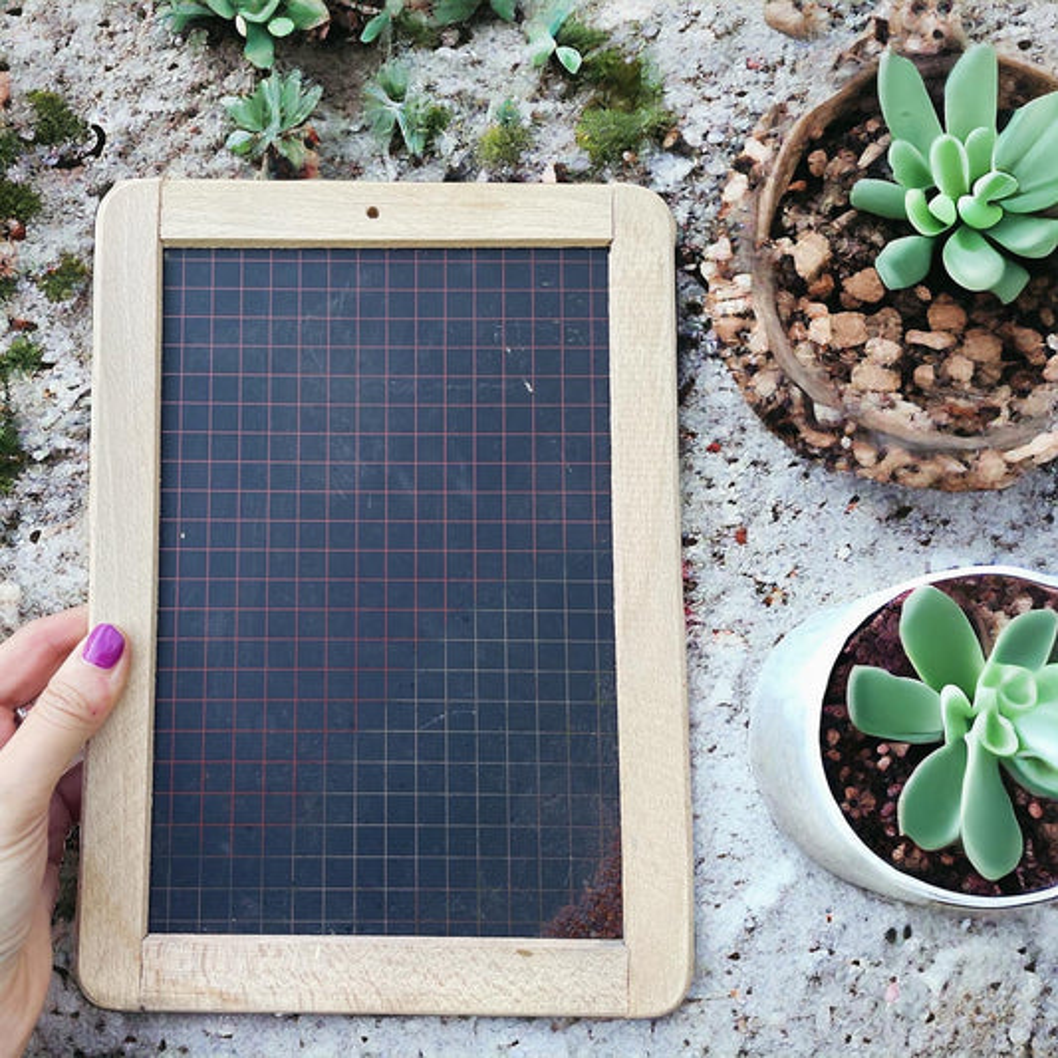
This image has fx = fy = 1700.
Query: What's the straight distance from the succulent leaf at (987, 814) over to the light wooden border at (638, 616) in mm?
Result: 127 mm
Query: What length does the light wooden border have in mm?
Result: 263 mm
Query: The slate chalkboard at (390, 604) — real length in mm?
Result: 264 mm
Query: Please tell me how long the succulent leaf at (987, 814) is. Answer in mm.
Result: 44 mm
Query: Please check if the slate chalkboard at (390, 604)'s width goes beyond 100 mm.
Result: Yes
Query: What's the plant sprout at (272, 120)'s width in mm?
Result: 28 mm
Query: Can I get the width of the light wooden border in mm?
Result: 186 mm
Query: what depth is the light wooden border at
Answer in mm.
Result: 545 mm
